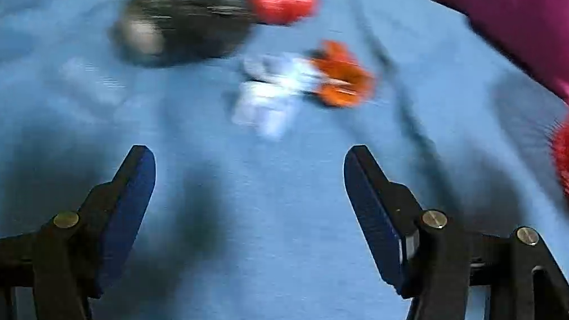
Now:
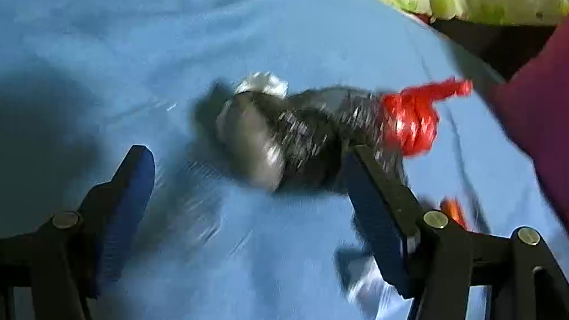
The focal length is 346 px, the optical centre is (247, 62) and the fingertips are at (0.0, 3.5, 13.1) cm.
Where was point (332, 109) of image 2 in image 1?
out of view
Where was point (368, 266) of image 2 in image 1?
[249, 97]
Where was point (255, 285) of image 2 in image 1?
[162, 126]
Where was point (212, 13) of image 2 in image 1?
out of view
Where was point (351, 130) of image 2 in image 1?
[208, 0]
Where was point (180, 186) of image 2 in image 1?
[97, 71]
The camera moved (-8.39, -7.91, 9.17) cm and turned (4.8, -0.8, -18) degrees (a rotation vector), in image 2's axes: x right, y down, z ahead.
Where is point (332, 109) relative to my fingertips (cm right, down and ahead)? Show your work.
Same point in image 1: out of view, so can't triangulate
Depth by eye ≈ 21.0 cm
Right of the camera ≈ 5.3 cm
Down from the camera ≈ 3.0 cm
From the fingertips = (right, down, depth) - fingertips = (5.3, 3.0, 21.0) - (0.0, 3.5, 13.1) = (5.3, -0.5, 7.9) cm
Between the fingers? no
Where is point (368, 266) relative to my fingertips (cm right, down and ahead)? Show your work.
Same point in image 1: (249, 97)
Lens distortion: too large to triangulate
Depth by eye ≈ 18.5 cm
Right of the camera ≈ 7.9 cm
Down from the camera ≈ 13.2 cm
From the fingertips = (right, down, depth) - fingertips = (7.9, 13.2, 18.5) - (0.0, 3.5, 13.1) = (7.9, 9.7, 5.4) cm
Between the fingers? no
